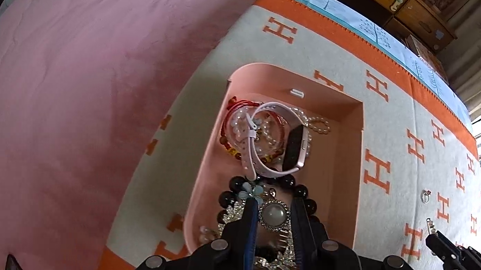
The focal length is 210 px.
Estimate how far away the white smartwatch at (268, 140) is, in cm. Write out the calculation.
True span ≈ 6.1 cm
Edge pixels: (238, 144), (308, 135)
Span in the image = √((308 - 238)² + (144 - 135)²) = 71 px
Distance = focal length · true span / span in the image = 210 · 6.1 / 71 = 18.0 cm
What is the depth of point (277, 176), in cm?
17.4
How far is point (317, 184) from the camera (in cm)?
20.6
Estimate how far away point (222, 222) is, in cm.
15.8
